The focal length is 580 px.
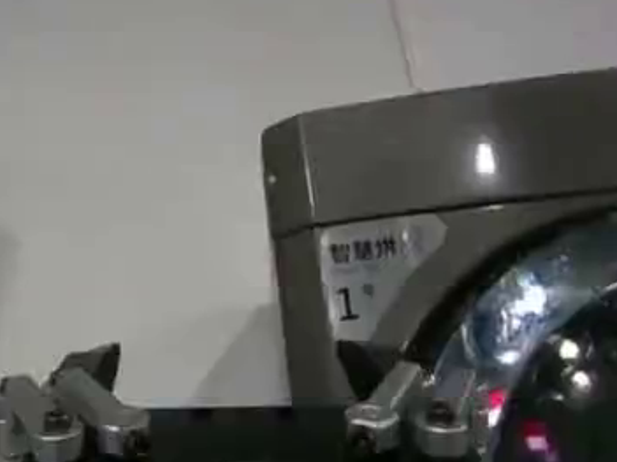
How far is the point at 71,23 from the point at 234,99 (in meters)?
0.605

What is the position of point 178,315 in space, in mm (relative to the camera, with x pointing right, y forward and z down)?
(-314, 1367, 203)

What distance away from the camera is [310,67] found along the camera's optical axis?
1664mm

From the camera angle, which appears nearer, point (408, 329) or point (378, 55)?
point (408, 329)

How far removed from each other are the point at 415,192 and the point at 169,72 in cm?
121.9

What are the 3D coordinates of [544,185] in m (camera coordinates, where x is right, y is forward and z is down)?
(0.230, 0.625, -0.046)

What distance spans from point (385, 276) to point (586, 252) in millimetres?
176

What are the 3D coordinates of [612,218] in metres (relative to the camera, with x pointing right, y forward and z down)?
(0.277, 0.591, -0.012)

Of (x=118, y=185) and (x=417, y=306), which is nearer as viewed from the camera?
(x=417, y=306)

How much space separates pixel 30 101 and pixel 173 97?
1.399ft

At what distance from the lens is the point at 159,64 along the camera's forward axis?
5.427ft

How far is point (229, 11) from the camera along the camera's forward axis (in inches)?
68.39

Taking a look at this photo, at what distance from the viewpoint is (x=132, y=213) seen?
1.464 m

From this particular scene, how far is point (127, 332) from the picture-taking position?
4.410 feet

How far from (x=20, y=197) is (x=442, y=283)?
1.269 metres

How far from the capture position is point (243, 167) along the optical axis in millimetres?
1529

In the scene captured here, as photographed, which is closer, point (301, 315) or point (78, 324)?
point (301, 315)

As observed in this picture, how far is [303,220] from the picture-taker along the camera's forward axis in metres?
0.615

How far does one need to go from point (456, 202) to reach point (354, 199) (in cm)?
10.0

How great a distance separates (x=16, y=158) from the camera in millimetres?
1512

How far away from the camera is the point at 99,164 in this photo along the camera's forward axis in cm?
151.6
